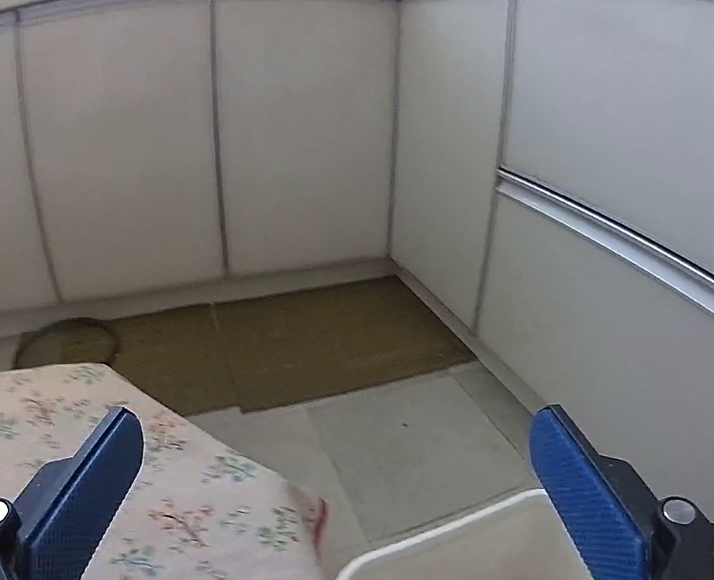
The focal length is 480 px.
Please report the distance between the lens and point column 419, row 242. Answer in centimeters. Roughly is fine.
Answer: 104 cm
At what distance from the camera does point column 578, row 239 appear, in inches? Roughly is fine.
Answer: 24 in
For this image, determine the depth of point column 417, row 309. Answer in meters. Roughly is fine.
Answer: 1.14 m
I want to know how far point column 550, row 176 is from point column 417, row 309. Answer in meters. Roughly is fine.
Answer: 0.56 m
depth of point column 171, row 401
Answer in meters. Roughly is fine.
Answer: 0.82 m
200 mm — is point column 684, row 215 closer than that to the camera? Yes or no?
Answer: no
